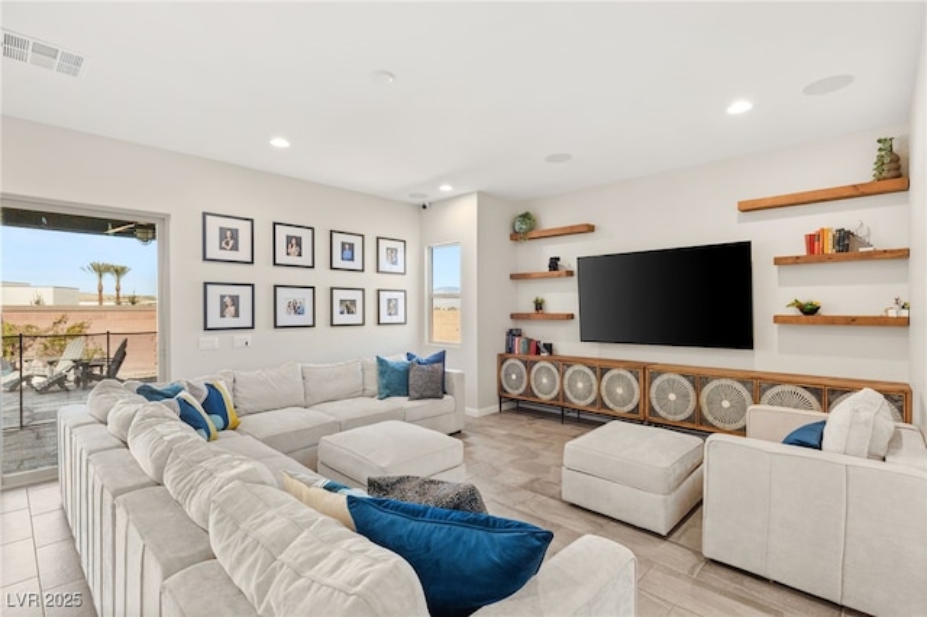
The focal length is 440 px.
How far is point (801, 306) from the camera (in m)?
3.686
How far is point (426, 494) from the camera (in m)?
1.255
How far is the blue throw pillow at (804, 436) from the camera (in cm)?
212.1
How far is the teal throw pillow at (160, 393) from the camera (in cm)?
287.8
